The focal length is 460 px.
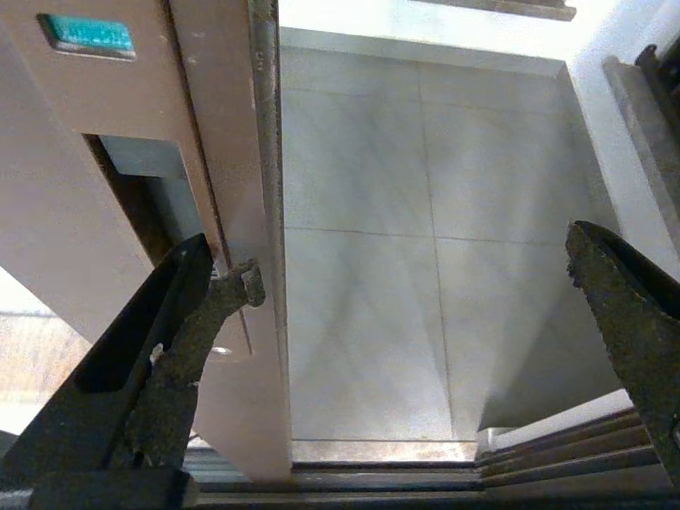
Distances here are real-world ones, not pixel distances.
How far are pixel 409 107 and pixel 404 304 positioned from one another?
2.433 ft

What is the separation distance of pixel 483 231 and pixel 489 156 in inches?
11.89

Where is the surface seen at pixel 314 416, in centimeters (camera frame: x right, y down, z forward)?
(-6.1, 40.8, 115.5)

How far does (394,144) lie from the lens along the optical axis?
5.043 ft

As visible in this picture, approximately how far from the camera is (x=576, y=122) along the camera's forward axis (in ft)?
5.346

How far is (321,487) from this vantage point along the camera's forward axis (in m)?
1.041

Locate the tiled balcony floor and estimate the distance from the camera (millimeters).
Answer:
(370, 284), 1317 millimeters

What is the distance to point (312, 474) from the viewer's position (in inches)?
41.62

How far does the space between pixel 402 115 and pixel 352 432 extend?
3.463 feet

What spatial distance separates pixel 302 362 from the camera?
3.968 ft

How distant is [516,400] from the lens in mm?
1199

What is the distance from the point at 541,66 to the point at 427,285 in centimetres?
107.5

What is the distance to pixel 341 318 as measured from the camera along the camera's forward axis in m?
1.268

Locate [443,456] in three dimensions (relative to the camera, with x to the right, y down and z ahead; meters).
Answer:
(0.260, 0.506, 1.130)

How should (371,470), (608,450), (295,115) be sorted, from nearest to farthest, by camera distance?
(608,450)
(371,470)
(295,115)

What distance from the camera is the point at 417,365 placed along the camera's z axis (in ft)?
4.017

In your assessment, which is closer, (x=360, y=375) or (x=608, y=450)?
(x=608, y=450)

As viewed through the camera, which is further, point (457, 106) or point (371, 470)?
point (457, 106)
